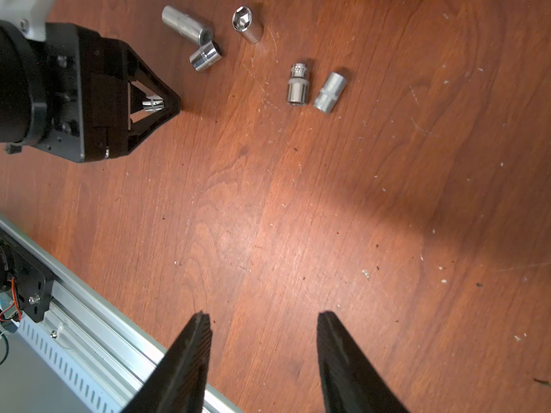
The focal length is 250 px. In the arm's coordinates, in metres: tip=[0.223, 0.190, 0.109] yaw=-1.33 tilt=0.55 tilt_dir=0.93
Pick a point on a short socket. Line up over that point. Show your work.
Short socket: at (298, 85)
Where the gripper would land: (318, 253)
Offset right in the picture ~ -0.013 m
Offset up in the picture ~ 0.113 m
Picture right, in the arm's axes = (cos(yaw), sin(yaw)) = (cos(-1.33), sin(-1.33)) = (0.238, -0.971)
Picture up, in the arm's axes = (-sin(yaw), cos(yaw)) = (0.971, 0.238)
Move = offset right * picture right + offset up * picture up = -0.013 * (0.238, -0.971) + 0.113 * (0.971, 0.238) = (0.107, 0.040) m
Goal = tip + move = (0.223, 0.190) + (0.107, 0.040) = (0.330, 0.230) m
Distance to move = sqrt(0.107**2 + 0.040**2) = 0.114 m
Lined up before moving (within 0.02 m)? 0.114 >= 0.02, so no
